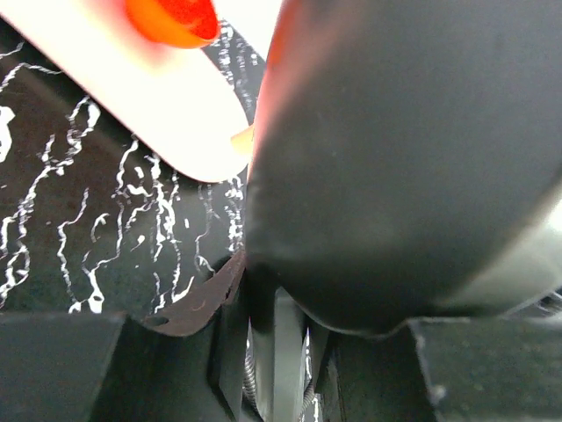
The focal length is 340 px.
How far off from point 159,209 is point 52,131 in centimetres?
10.9

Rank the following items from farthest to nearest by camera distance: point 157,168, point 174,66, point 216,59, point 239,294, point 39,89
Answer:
1. point 216,59
2. point 174,66
3. point 157,168
4. point 39,89
5. point 239,294

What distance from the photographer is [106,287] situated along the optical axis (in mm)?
267

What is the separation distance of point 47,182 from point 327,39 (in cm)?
26.8

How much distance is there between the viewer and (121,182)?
1.017ft

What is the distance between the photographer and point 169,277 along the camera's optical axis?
1.042 feet

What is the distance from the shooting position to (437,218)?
0.050 metres

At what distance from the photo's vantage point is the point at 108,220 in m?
0.287

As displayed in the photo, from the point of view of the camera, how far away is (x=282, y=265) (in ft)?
0.268

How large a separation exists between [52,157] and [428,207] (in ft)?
0.976

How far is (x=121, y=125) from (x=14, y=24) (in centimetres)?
10.4

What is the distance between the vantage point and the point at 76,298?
9.70 inches

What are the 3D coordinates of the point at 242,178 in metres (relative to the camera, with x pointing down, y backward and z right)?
(-0.048, -0.470, -0.054)

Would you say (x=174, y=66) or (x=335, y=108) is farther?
(x=174, y=66)

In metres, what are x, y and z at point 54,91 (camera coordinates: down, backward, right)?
(-0.103, -0.285, -0.192)

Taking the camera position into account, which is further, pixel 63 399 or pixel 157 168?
pixel 157 168

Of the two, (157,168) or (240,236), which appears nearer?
(157,168)

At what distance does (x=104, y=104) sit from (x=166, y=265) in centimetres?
15.5

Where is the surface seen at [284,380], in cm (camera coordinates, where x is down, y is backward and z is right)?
(5.2, -10.7, 0.1)

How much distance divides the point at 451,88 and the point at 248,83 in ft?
1.886

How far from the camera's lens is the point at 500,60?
44 millimetres

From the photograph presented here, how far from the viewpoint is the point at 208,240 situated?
0.376 meters

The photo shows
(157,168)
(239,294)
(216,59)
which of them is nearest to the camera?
(239,294)
